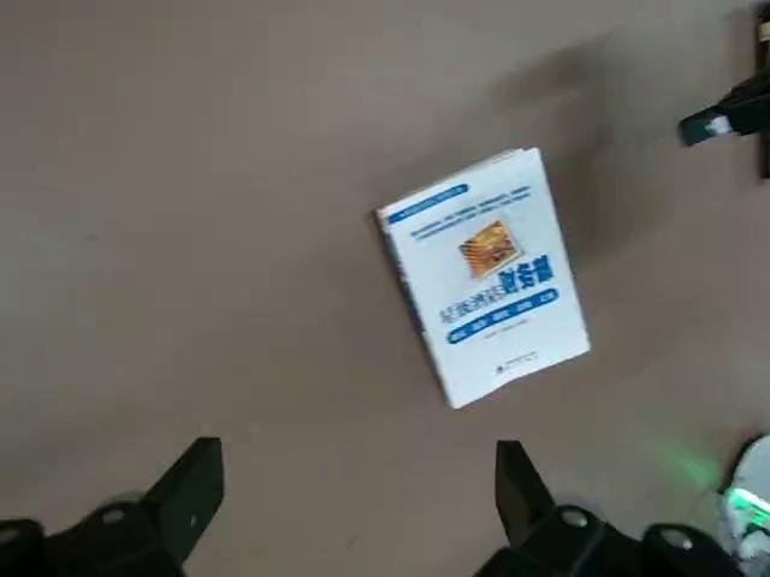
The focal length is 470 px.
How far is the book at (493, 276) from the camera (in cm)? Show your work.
True span ≈ 23.7 cm
Edge pixels: (453, 174), (531, 373)
Span in pixels = √((531 − 453)² + (373 − 174)²) = 214 px
Distance = focal length × true span / span in pixels = 470 × 23.7 / 214 = 52.1 cm
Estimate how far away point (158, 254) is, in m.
0.398
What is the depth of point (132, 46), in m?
0.366
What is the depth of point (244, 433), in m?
0.451
